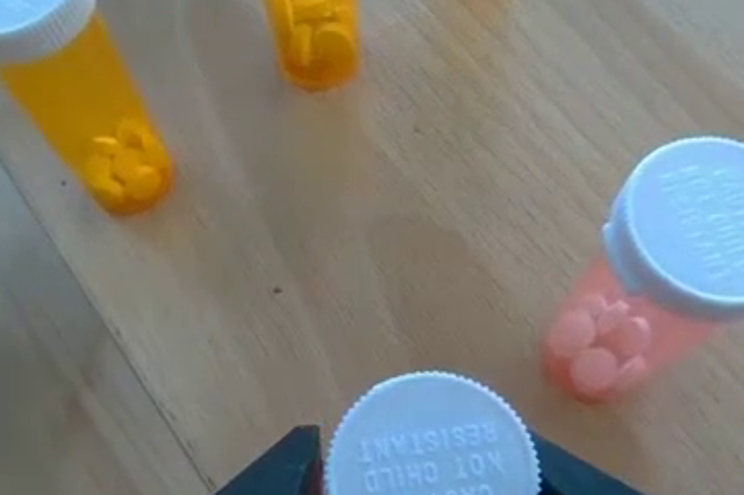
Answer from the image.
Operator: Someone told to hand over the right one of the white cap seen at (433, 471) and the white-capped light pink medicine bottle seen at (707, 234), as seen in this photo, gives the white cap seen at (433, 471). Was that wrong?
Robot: yes
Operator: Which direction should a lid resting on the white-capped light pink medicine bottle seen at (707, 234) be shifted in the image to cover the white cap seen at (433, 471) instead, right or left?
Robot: left
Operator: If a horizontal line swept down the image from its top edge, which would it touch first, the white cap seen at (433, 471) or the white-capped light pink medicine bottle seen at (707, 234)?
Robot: the white-capped light pink medicine bottle
